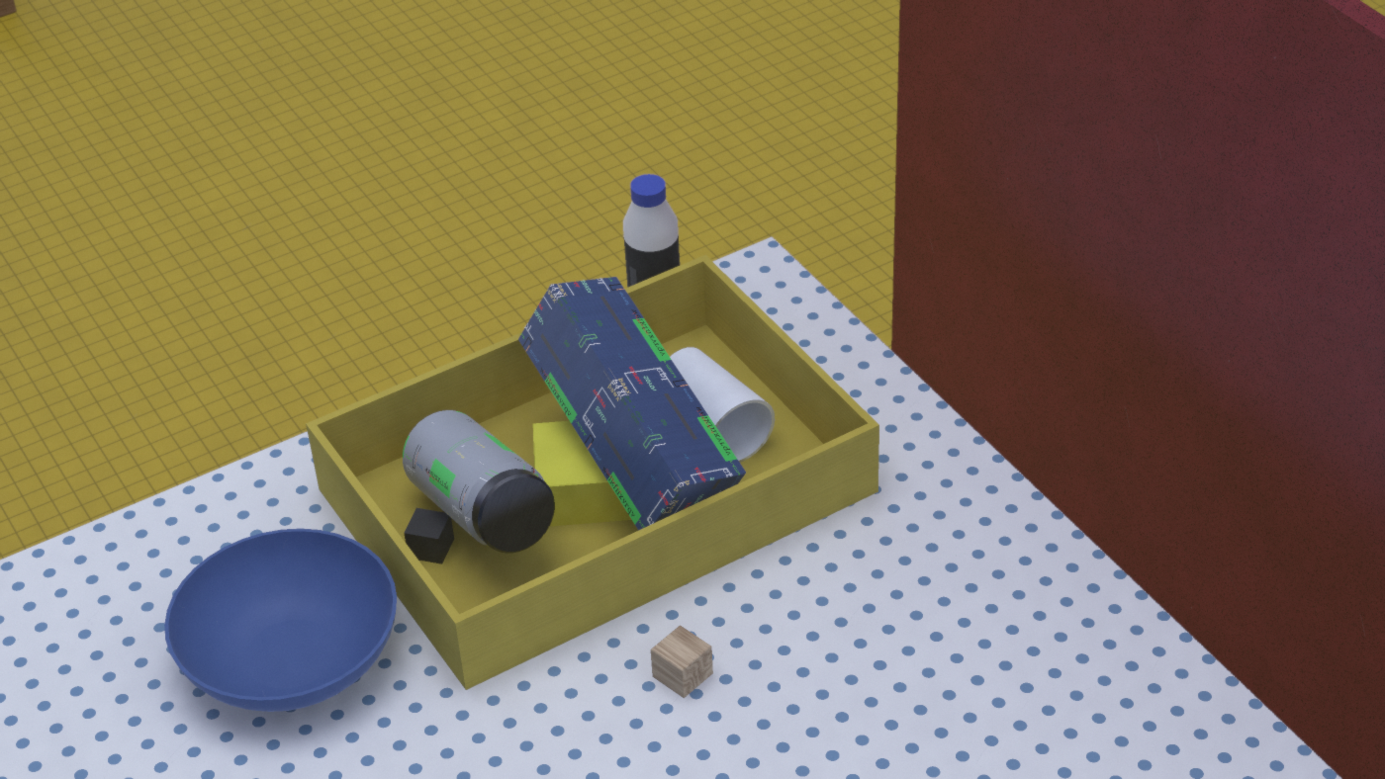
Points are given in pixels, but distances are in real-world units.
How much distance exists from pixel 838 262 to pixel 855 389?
1.176 metres

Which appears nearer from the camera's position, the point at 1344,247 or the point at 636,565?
the point at 1344,247

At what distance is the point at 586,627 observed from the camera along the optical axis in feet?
6.028

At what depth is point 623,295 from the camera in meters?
1.934

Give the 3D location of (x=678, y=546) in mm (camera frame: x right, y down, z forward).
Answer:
(-11, 121, 1842)

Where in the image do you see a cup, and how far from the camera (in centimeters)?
(727, 402), 193.1 centimeters

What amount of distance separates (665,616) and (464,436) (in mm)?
212

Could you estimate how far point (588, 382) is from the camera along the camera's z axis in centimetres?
188.1

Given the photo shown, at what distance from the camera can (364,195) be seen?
3.346 meters

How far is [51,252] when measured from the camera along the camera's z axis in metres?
3.277

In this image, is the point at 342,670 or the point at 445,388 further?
the point at 445,388

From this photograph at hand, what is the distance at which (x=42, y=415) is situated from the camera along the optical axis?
9.942 ft

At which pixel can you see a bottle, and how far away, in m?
(649, 230), 2.046 m

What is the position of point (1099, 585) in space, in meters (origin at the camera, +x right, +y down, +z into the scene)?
(0.317, 0.153, 1.857)

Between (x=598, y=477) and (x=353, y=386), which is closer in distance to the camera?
(x=598, y=477)

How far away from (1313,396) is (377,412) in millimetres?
741

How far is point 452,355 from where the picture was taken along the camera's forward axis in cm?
308.6

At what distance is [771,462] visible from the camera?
1.969 meters

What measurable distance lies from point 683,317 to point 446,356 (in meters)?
1.053
